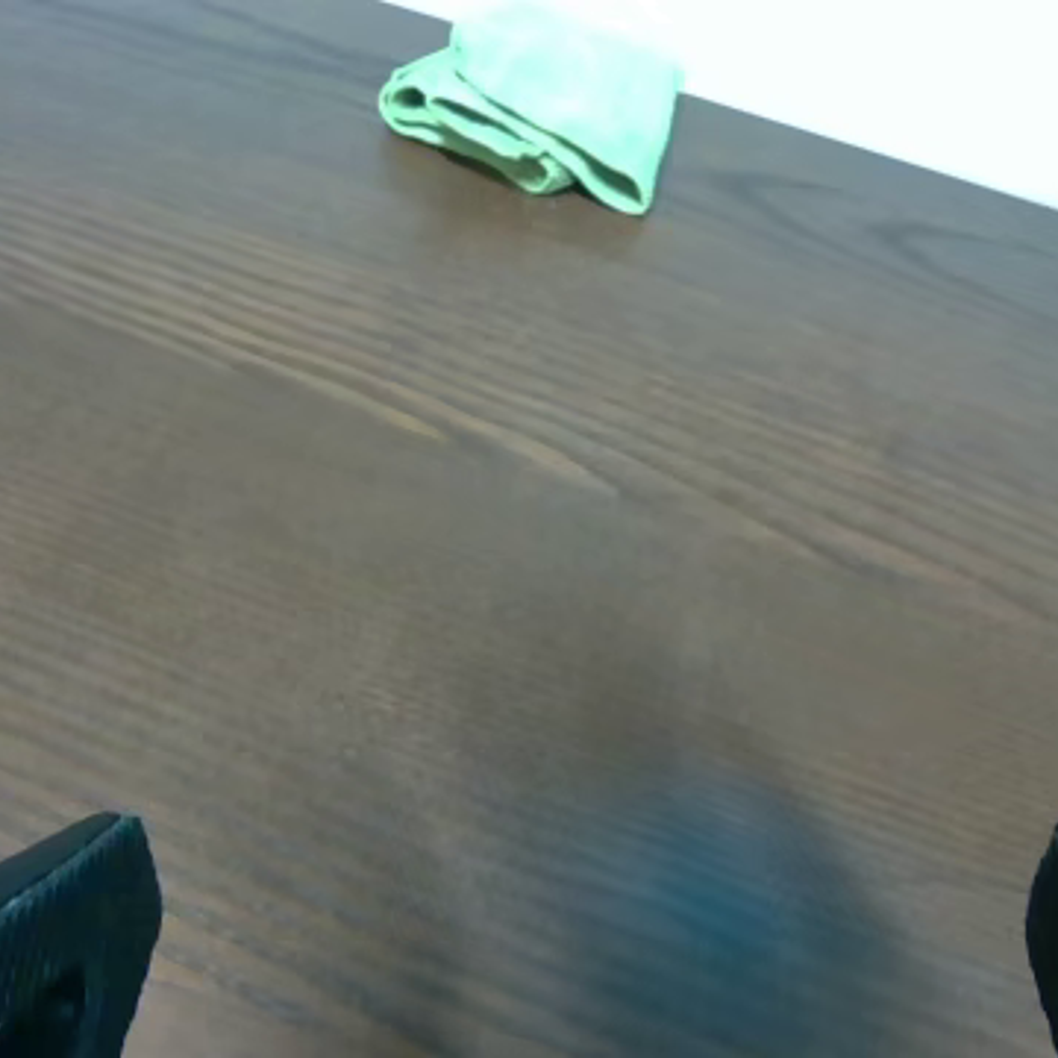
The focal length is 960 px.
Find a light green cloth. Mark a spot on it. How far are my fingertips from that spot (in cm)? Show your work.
Where the fingertips would meet: pixel (576, 869), depth ≈ 9.5 cm
Light green cloth: pixel (542, 98), depth ≈ 43.7 cm
Forward = object depth - fingertip depth = 43.7 - 9.5 = 34.2 cm
Right of the fingertips ≈ -1.9 cm
Down from the fingertips ≈ -23.2 cm
Distance = √(forward² + right² + down²) = √(34.2² + (-1.9)² + (-23.2)²) = 41.4 cm
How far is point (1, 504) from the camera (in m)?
0.27
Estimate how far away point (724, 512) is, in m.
0.33
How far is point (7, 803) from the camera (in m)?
0.22
